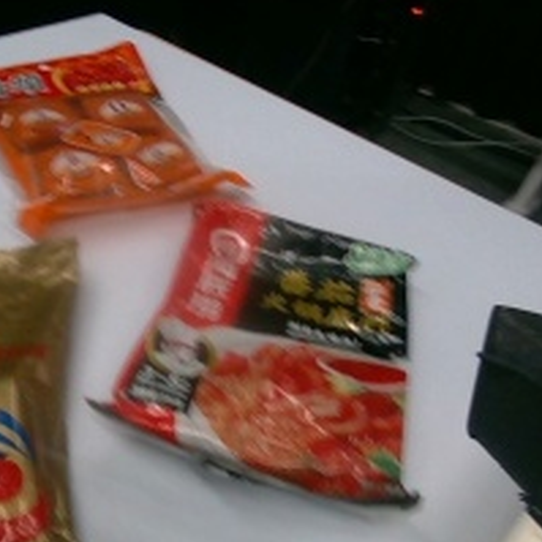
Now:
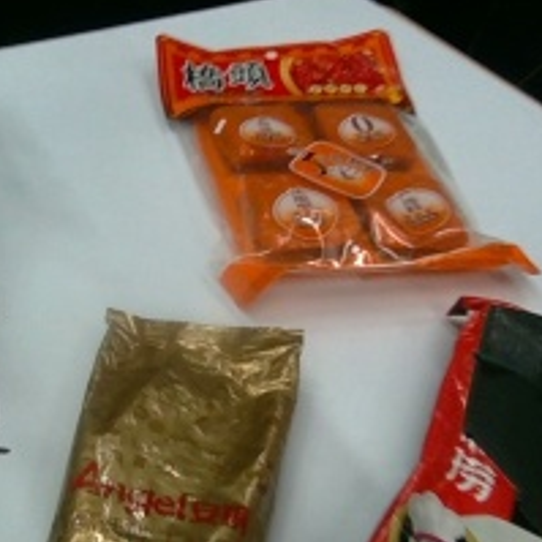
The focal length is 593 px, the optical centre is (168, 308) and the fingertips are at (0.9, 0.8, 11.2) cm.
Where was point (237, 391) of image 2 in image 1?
[34, 286]
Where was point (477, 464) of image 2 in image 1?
[209, 300]
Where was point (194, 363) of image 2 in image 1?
[1, 276]
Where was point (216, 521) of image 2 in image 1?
[22, 355]
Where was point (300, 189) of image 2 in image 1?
[71, 152]
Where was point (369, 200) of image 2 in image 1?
[125, 154]
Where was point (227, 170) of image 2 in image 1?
[16, 150]
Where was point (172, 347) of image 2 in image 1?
out of view
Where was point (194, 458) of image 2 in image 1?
[6, 327]
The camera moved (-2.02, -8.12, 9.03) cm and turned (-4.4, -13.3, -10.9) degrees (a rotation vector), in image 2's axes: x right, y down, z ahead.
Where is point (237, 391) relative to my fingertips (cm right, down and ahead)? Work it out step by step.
Same point in image 1: (34, 286)
Lens distortion: small
Without the rotation = (34, 286) rotated by (4.4, 13.3, 10.9) degrees = (183, 230)
Shift in y = 230 - 391 = -161 px
Pixels from centre = 230 - 308 = -78 px
Depth = (focal length * move down - pixels from centre * move ahead) / shift = (593 * (-8.12) - (-78) * 9.03) / (-161) = (-4815.16 - (-704.34)) / (-161) = -4110.82 / (-161) = 25.5 cm
Right of the camera = (x - centre x) * depth / focal length = (237 - 168) * 25.5 / 593 = 3.0 cm
Down from the camera = (y - centre y) * depth / focal length = (391 - 308) * 25.5 / 593 = 3.6 cm
Offset = (right, down, depth) - fingertips = (3.0, 3.6, 25.5) - (0.9, 0.8, 11.2) = (2.1, 2.8, 14.3) cm
Between the fingers? no
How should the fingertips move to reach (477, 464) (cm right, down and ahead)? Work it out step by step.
Same point in image 1: (209, 300)
Lens distortion: small
Without the rotation = (209, 300) rotated by (4.4, 13.3, 10.9) degrees = (357, 275)
Shift in y = 275 - 464 = -189 px
Pixels from centre = 275 - 308 = -33 px
Depth = (focal length * move down - pixels from centre * move ahead) / shift = (593 * (-8.12) - (-33) * 9.03) / (-189) = (-4815.16 - (-297.99)) / (-189) = -4517.17 / (-189) = 23.9 cm
Right of the camera = (x - centre x) * depth / focal length = (477 - 168) * 23.9 / 593 = 12.5 cm
Down from the camera = (y - centre y) * depth / focal length = (464 - 308) * 23.9 / 593 = 6.3 cm
Offset = (right, down, depth) - fingertips = (12.5, 6.3, 23.9) - (0.9, 0.8, 11.2) = (11.6, 5.5, 12.7) cm
Between the fingers? no
